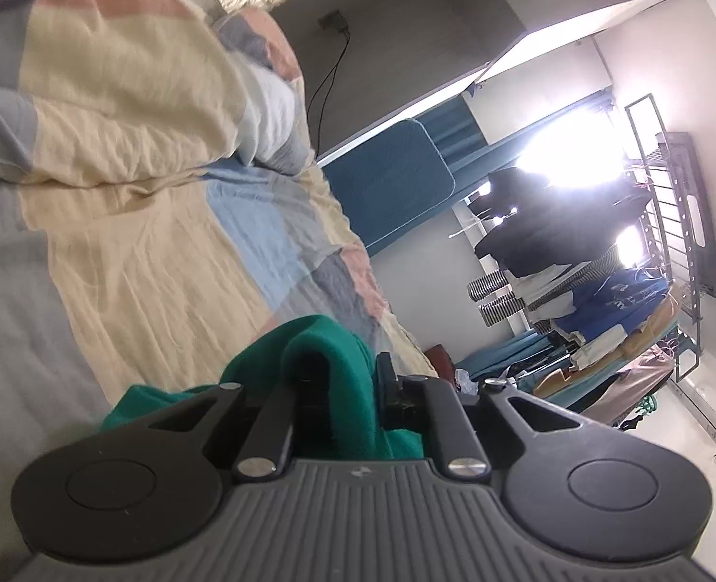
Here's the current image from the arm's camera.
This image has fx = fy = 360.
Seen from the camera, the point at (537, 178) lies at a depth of 1.56 m.
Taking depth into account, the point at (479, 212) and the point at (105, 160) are 1.96 m apart.
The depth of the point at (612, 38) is 1.36 m.
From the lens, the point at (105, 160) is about 0.20 m away.
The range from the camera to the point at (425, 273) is 2.43 m.
